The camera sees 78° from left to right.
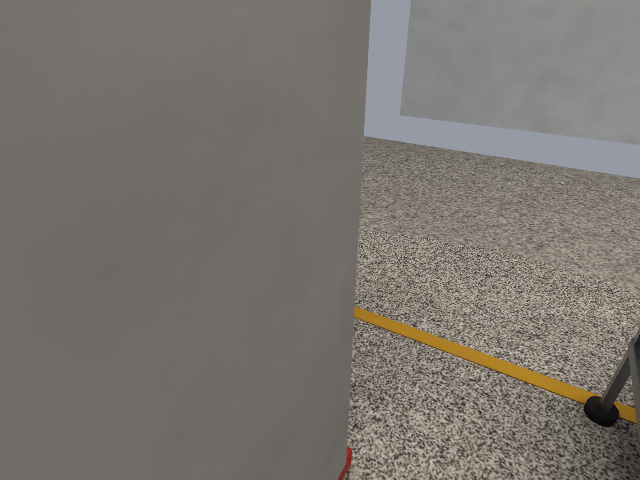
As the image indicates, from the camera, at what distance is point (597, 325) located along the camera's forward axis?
183.4 centimetres

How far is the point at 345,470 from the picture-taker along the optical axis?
123.1cm

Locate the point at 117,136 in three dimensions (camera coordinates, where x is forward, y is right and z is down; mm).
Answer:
(299, -154, -79)

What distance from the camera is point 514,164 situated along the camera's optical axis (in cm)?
369.6

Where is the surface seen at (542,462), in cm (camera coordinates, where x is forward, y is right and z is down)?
(128.5, 72.7, 72.7)

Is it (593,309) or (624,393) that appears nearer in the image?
(624,393)

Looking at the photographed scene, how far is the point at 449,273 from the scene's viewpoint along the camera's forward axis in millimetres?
2194

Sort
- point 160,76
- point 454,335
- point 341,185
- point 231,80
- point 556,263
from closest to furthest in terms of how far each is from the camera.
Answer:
point 160,76
point 231,80
point 341,185
point 454,335
point 556,263

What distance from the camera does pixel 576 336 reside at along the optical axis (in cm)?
177.4

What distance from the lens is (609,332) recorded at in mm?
1795

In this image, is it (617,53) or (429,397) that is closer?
(429,397)

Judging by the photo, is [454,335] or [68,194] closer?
[68,194]

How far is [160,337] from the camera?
15.41 inches

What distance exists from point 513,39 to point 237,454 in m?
5.07

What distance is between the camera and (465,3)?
4.43 metres

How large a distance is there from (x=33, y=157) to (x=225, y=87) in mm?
184

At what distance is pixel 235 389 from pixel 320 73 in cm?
44.2

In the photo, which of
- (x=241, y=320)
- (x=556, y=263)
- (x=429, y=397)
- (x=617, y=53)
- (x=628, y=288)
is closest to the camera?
(x=241, y=320)

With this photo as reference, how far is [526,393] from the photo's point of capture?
151.4 centimetres

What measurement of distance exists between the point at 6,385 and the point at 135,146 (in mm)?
194

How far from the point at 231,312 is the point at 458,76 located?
5110 mm

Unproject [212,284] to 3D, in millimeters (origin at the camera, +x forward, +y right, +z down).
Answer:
(440, -120, 50)

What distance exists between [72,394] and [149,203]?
16.8 cm
